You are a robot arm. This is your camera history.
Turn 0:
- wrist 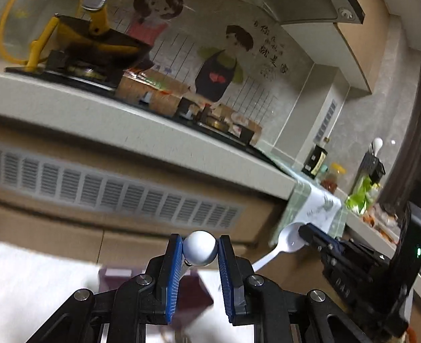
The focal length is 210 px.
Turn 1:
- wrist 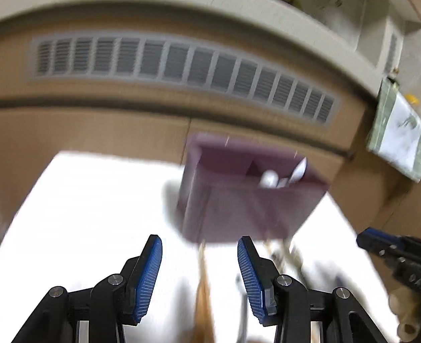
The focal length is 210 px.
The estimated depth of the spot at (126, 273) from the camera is 0.08 meters.
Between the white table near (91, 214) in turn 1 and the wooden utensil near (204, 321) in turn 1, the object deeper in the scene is the white table.
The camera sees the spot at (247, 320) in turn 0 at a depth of 0.06 meters.
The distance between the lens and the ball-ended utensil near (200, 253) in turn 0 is 0.11 meters.
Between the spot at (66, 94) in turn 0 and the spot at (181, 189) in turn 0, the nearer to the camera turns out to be the spot at (66, 94) in turn 0.
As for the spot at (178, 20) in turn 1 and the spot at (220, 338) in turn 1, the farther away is the spot at (178, 20) in turn 1.
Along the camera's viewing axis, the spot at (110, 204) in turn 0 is 0.32 meters out.
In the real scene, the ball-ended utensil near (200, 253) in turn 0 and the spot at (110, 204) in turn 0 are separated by 0.26 meters, point to point.
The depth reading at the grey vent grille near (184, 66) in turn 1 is 0.28 meters.
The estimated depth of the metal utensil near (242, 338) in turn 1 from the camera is 0.15 meters.
